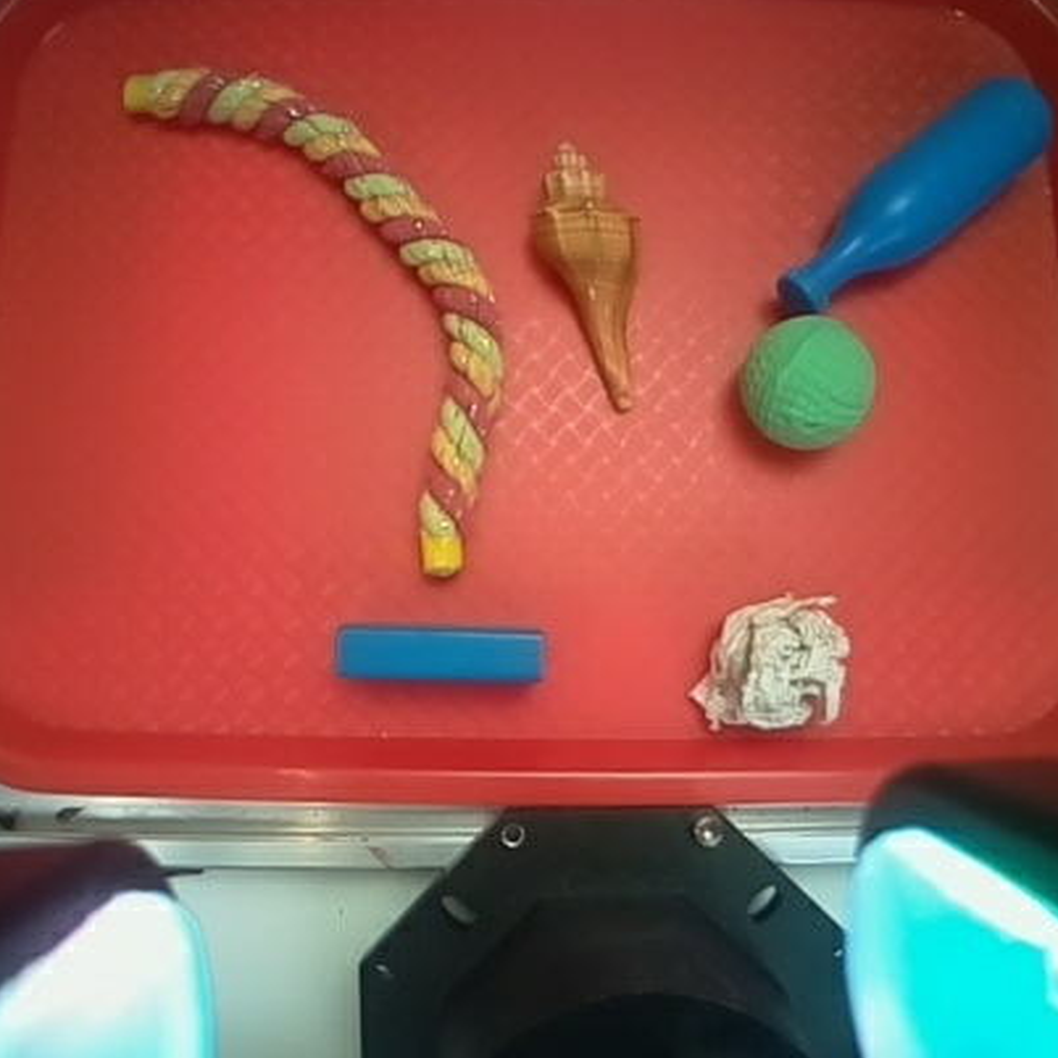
**Edge to edge, how wide is the green ball (cm)? Return JSON.**
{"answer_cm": 4.1}

**What distance is there between the red tray at (x=30, y=693) and the green ball at (x=809, y=380) (cm)? Return JSON.**
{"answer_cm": 27.2}

**Is the blue bottle's width under 2 cm? Return JSON.**
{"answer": false}

